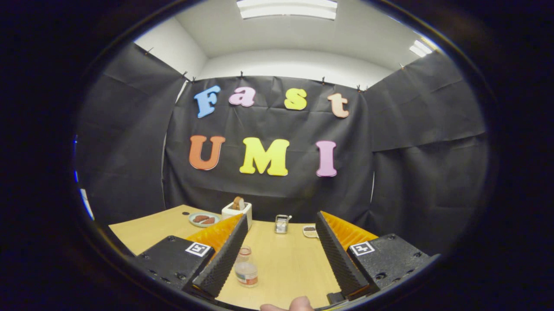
Depth reading at the wooden table at (290, 259)? Measure in m. Just the number.
0.435
Length of the straight line joining the wooden table at (290, 259) and point (297, 62)? Measure in m. Just the number.
2.046
Report the point-to-point distance between the white toaster at (231, 212) and the small flat coaster at (310, 231). Measure in m. Just the number.
0.431
How much extra depth does point (302, 123) have over the white toaster at (231, 212)? Measure in m. Just the number.
0.482
What's the z-distance of the small flat coaster at (310, 231) from the camera? Measure in m. Just the number.
0.672
